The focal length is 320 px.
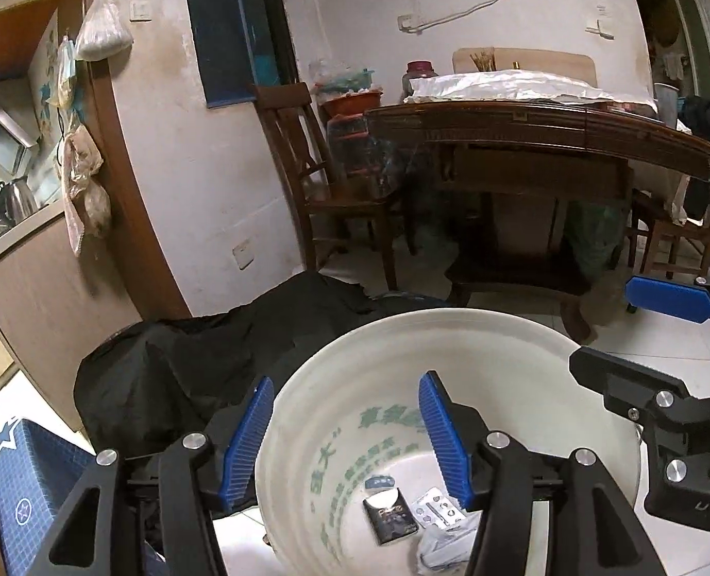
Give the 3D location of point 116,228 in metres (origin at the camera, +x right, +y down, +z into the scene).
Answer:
(-0.700, -0.180, 0.726)

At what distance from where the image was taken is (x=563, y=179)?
20.62 inches

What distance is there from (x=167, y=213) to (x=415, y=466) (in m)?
0.88

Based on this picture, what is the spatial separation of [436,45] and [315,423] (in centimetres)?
166.7

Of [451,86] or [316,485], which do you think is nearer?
[316,485]

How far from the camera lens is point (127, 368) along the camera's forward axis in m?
0.61

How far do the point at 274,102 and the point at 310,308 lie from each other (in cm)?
84.4

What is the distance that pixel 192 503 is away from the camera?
5.0 cm

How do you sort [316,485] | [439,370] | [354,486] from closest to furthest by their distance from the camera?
[316,485] → [439,370] → [354,486]

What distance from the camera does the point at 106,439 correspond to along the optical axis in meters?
0.53

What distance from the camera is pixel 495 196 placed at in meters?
0.85

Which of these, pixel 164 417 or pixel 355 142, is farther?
pixel 355 142

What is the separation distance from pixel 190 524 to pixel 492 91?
3.600 ft

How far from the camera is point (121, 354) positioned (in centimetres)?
65.9

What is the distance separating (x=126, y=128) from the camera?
0.60m

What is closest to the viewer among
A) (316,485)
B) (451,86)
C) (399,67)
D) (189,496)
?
(189,496)

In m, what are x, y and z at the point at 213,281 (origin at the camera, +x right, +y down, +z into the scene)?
(-0.474, -0.022, 0.986)

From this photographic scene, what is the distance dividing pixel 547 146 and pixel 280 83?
1548mm

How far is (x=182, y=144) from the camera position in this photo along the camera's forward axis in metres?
0.79

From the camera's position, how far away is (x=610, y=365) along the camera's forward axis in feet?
0.28

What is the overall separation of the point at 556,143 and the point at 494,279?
1.896 ft

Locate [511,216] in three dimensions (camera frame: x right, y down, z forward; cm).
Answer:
(48.2, -21.9, 86.9)

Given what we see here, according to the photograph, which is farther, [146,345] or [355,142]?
[355,142]
